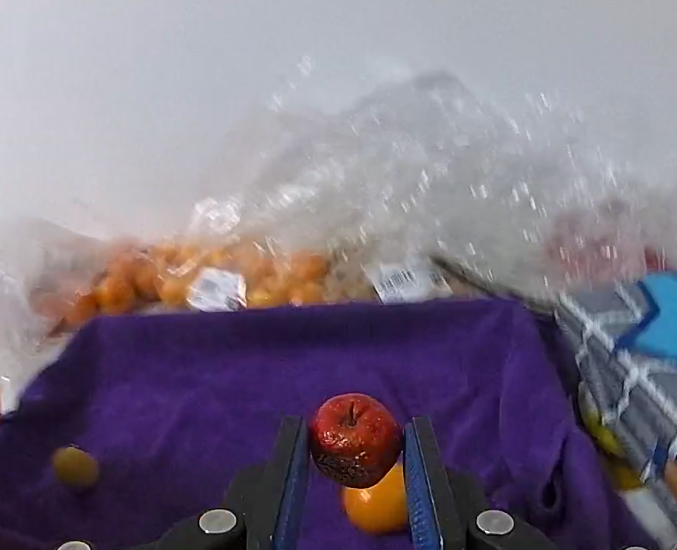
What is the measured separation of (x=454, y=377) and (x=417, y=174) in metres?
0.187

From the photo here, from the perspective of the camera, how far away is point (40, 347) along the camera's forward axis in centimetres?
39.5

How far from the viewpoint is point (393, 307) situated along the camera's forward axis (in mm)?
314

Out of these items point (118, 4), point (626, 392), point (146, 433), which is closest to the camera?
point (626, 392)

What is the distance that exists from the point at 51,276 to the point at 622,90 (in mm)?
549

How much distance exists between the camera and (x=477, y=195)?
0.383 m

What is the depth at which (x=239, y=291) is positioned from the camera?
37.9cm

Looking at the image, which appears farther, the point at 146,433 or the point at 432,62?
the point at 432,62

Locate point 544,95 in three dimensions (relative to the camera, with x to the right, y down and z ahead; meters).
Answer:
(0.182, -0.164, 0.379)

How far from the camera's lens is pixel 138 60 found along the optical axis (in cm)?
43.2

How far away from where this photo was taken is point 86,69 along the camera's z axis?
0.443 m

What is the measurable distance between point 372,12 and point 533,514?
398mm

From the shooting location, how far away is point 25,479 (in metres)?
0.231

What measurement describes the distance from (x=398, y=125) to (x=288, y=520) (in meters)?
0.374

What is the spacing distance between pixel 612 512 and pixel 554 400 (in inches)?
2.53

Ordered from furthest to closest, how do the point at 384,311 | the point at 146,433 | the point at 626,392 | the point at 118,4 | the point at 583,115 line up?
the point at 118,4 → the point at 583,115 → the point at 384,311 → the point at 146,433 → the point at 626,392

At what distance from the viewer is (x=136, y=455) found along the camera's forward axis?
0.255 m

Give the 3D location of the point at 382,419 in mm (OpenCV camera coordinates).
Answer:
(11, 36, 115)

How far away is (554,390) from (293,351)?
17.8cm

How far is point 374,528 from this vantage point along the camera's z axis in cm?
18.5

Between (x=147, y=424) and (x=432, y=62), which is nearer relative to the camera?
(x=147, y=424)

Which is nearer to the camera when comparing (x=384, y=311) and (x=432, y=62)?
(x=384, y=311)

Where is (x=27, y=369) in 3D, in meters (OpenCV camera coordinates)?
(-0.287, 0.081, 0.364)
